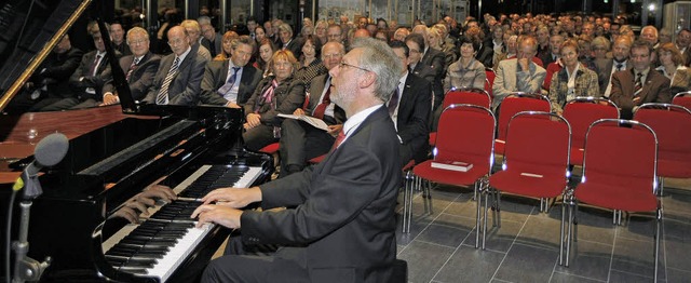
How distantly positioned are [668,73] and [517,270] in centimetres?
410

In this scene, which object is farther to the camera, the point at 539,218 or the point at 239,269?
the point at 539,218

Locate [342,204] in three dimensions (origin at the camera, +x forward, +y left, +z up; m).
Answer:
(2.30, 0.01, -0.21)

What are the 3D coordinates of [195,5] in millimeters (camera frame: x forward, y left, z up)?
(11859, 2576, 2334)

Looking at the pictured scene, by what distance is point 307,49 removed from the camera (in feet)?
23.4

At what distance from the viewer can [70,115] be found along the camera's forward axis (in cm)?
394

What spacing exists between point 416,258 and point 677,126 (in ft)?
7.63

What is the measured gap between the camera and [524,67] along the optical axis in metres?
7.21

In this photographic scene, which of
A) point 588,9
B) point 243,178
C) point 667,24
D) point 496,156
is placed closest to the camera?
point 243,178

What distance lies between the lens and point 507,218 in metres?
5.29

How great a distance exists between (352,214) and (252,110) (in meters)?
4.15

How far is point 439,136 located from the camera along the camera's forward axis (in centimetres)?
509

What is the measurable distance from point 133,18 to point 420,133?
6.77m

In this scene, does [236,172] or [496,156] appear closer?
[236,172]

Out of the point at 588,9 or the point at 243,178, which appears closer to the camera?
the point at 243,178

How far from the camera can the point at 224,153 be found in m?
3.47

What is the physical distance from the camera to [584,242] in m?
4.78

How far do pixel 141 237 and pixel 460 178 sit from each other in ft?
9.06

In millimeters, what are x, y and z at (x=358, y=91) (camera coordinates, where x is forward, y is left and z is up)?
(2484, -49, 181)

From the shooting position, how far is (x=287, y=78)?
623 cm

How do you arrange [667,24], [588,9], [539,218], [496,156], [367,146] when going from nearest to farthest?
[367,146], [539,218], [496,156], [667,24], [588,9]

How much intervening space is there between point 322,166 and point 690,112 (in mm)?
3739

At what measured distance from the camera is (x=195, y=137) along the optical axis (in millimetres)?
3174
